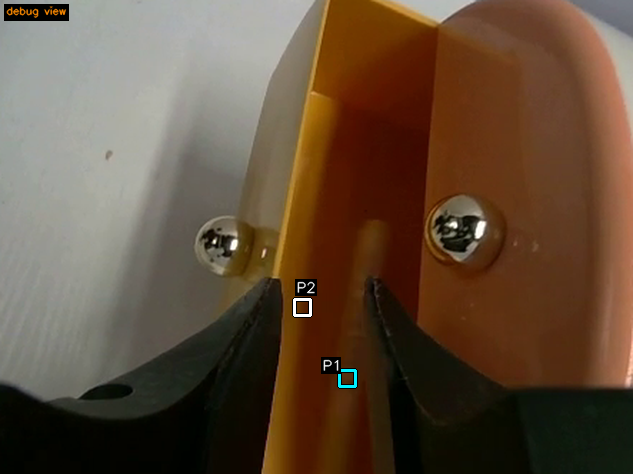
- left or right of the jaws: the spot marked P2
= left
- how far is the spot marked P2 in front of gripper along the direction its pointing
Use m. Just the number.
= 0.049
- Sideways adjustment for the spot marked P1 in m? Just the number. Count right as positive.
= 0.008
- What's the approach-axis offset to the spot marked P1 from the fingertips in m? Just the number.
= 0.023
